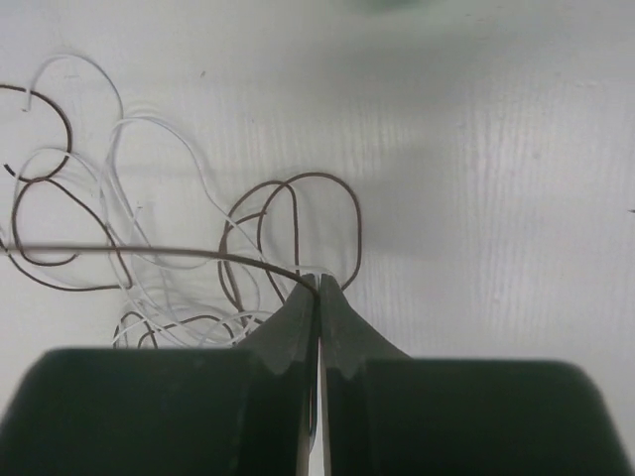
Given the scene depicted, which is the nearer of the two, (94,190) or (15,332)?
(94,190)

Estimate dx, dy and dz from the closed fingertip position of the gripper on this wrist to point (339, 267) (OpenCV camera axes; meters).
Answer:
(0.013, -0.005, 0.060)

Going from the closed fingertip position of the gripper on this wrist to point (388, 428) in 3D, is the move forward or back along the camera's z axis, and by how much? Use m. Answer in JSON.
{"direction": "back", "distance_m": 0.119}

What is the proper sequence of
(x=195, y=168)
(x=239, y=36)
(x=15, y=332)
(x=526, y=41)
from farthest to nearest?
(x=15, y=332) → (x=195, y=168) → (x=239, y=36) → (x=526, y=41)

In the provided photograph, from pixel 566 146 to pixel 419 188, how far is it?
2.56 inches

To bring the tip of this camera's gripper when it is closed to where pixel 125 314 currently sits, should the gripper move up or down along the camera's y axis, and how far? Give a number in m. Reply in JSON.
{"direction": "down", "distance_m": 0.030}

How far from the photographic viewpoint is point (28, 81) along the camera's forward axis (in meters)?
0.230

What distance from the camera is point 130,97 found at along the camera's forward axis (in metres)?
0.216

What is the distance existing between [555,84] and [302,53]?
114 millimetres

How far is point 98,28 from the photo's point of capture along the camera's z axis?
0.690 feet

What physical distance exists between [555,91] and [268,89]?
0.131 m

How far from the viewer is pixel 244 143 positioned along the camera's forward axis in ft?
0.674

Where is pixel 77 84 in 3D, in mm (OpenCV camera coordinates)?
(-140, -92, 222)

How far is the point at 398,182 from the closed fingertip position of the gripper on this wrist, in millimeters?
74

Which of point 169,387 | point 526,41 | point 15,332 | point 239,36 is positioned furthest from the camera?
point 15,332

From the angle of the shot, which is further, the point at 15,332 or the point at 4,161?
the point at 15,332

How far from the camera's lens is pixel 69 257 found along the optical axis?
256 mm

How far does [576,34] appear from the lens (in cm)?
15.8

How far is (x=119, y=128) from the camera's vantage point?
0.222m

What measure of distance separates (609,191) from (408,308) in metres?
0.105

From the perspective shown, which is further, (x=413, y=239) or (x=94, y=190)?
(x=94, y=190)

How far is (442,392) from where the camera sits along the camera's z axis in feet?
0.105

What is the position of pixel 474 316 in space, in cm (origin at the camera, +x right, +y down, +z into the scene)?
(8.0, 3.8, 19.7)

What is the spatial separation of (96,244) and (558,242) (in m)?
0.263

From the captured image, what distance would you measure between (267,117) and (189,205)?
2.73 inches

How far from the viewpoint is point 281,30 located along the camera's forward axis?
18.7cm

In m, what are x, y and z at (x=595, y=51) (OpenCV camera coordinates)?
(0.114, -0.079, 0.158)
